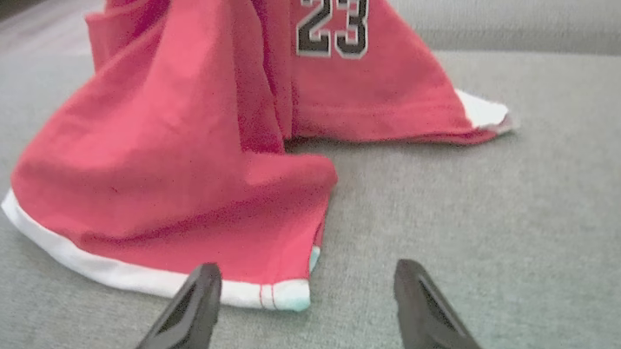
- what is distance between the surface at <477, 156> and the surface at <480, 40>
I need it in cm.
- 33.9 centimeters.
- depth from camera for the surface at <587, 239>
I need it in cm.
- 17.2 centimeters.
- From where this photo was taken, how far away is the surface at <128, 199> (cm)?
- 17.4 centimeters.
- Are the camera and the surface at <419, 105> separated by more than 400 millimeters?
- No.
